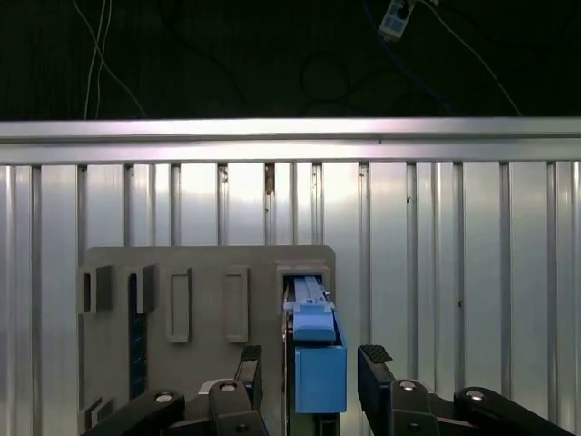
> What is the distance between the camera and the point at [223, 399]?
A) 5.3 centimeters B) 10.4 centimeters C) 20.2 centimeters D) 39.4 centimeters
B
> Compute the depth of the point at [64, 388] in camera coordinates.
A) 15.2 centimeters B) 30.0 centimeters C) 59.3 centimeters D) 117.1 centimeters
B
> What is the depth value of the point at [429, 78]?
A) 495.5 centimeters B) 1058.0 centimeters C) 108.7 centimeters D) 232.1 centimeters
C
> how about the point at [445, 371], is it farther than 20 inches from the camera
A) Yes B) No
B
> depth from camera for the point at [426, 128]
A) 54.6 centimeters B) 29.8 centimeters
B
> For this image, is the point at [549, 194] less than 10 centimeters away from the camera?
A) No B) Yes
A
